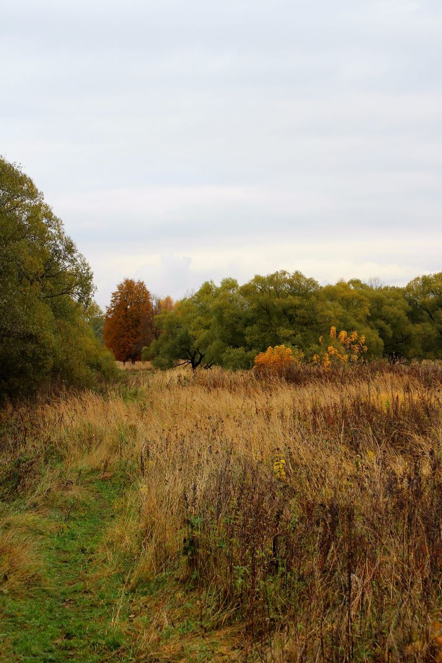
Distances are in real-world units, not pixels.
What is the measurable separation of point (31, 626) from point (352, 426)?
514cm

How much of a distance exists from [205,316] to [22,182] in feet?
90.0

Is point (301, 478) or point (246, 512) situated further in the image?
point (301, 478)

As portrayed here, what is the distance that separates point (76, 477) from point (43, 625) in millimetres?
4184

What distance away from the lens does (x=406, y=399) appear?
9.34m

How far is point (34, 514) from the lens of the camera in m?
6.37

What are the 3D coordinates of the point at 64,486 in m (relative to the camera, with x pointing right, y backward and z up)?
(-2.25, -7.55, -2.22)

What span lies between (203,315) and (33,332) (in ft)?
95.4

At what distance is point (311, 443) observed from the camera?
6.99 m

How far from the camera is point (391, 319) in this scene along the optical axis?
50361mm

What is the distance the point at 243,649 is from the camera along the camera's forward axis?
3549 millimetres

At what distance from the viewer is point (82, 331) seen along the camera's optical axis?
21312 millimetres

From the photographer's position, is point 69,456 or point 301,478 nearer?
point 301,478

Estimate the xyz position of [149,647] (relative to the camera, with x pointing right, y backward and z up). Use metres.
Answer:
(-0.49, -3.67, -2.19)

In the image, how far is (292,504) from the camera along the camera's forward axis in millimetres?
4979

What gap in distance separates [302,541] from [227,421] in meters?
4.98

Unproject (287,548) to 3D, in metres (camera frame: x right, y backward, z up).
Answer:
(0.55, -4.30, -1.78)

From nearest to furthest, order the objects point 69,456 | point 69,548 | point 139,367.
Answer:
1. point 69,548
2. point 69,456
3. point 139,367

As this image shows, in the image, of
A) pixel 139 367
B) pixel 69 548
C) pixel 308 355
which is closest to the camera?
pixel 69 548

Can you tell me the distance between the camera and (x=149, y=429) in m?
10.0

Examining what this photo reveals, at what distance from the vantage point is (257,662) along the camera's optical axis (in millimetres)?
3189

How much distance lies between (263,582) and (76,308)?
17.6 meters

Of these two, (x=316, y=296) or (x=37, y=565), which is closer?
(x=37, y=565)
